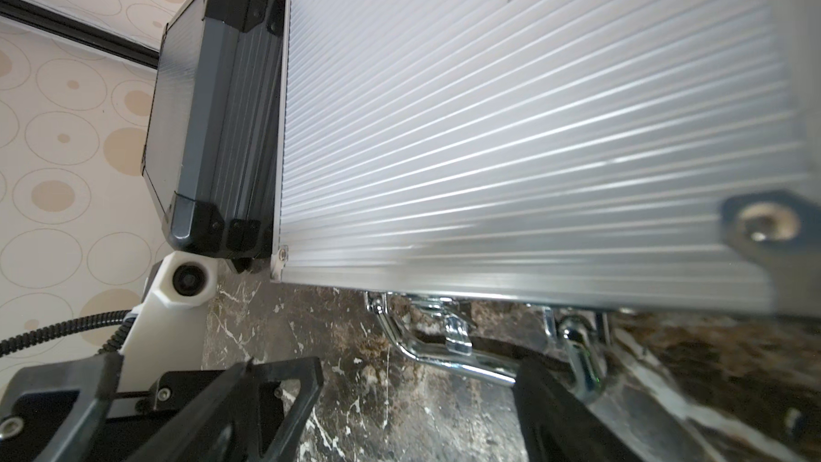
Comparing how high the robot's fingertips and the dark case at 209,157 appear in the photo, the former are lower.
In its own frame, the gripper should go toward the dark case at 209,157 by 13.8 centimetres to the left and 1.2 centimetres up.
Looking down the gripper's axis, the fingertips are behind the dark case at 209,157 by 16.5 centimetres.
